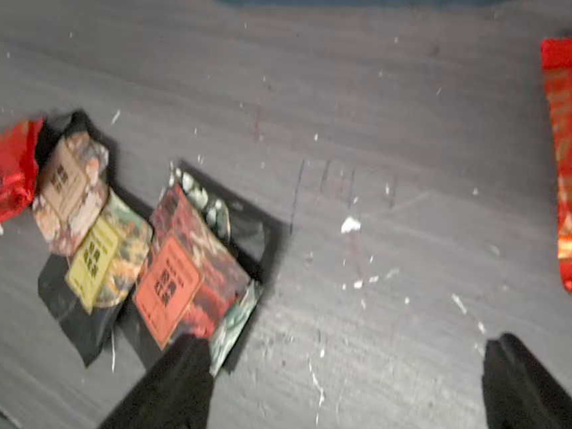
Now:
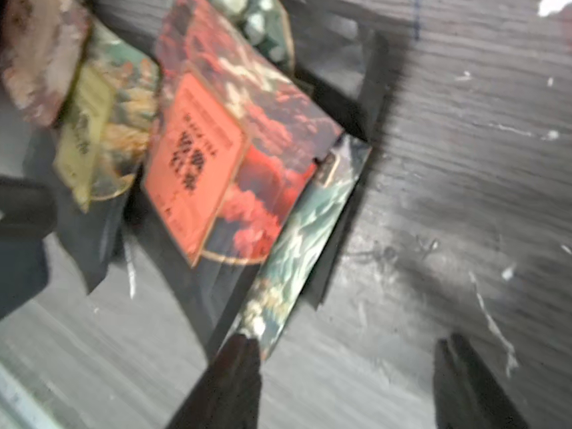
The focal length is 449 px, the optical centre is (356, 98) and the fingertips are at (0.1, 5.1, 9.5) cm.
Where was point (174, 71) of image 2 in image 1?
[162, 234]
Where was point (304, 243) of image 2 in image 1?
[226, 336]
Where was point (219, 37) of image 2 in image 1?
[191, 220]
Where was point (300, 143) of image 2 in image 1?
[229, 284]
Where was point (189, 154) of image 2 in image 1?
[167, 283]
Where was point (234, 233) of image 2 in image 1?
[188, 329]
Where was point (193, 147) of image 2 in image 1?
[170, 279]
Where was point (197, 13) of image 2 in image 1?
[180, 204]
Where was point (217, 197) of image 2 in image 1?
[180, 309]
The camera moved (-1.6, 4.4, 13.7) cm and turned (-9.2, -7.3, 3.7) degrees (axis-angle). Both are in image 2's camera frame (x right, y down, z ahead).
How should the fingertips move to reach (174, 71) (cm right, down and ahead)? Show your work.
Same point in image 1: (162, 234)
Lens distortion: small, but non-square pixels can throw off triangulation
Estimated depth: about 14.8 cm
Right of the camera = (x - centre x) * depth / focal length = (174 - 356) * 14.8 / 449 = -6.0 cm
Down from the camera = (y - centre y) * depth / focal length = (71 - 98) * 14.8 / 449 = -0.9 cm
From the fingertips = (right, down, depth) - fingertips = (-6.0, -0.9, 14.8) - (0.1, 5.1, 9.5) = (-6.1, -6.0, 5.3) cm
Between the fingers? no
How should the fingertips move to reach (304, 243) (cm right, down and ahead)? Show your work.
Same point in image 1: (226, 336)
Lens distortion: small
Without the rotation = (226, 336) rotated by (9.2, 7.3, -3.7) degrees = (305, 251)
Shift in y = 251 - 243 = 8 px, too small to triangulate
Estimated depth: about 12.5 cm
Right of the camera: about -1.5 cm
Down from the camera: about 3.8 cm
From the fingertips = (right, down, depth) - fingertips = (-1.5, 3.8, 12.5) - (0.1, 5.1, 9.5) = (-1.6, -1.3, 3.0) cm
Between the fingers? no
